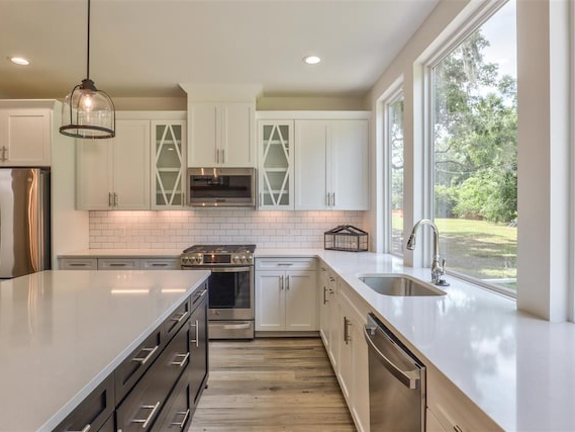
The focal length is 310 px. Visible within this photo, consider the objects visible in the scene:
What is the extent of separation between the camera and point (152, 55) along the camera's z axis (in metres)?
2.72

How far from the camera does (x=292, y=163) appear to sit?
3.56m

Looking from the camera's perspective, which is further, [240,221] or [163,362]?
[240,221]

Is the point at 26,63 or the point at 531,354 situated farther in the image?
the point at 26,63

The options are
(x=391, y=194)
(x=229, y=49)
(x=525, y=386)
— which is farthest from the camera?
(x=391, y=194)

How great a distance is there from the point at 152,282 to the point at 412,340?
1507mm

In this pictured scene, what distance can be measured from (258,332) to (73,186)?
8.50 feet

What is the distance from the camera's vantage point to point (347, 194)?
3.62 meters

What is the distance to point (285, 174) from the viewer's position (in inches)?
141

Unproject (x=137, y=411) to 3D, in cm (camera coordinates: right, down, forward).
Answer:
(-57, 74, 118)

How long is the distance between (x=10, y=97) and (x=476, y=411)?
4.99 meters

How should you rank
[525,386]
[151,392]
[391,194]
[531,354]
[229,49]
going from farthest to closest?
1. [391,194]
2. [229,49]
3. [151,392]
4. [531,354]
5. [525,386]

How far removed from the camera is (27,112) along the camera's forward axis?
3022 millimetres

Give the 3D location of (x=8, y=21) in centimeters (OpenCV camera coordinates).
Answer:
(-202, -140, 221)

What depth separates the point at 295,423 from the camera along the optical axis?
2038 mm

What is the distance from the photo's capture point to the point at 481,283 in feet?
6.21

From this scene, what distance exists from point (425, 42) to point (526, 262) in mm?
1660

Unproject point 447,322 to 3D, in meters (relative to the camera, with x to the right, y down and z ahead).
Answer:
(0.64, 0.43, 1.29)

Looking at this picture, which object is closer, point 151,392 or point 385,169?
point 151,392

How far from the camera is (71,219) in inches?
133

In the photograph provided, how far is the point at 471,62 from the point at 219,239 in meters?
2.95

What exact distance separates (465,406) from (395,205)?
2597 millimetres

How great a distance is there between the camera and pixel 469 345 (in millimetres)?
1066
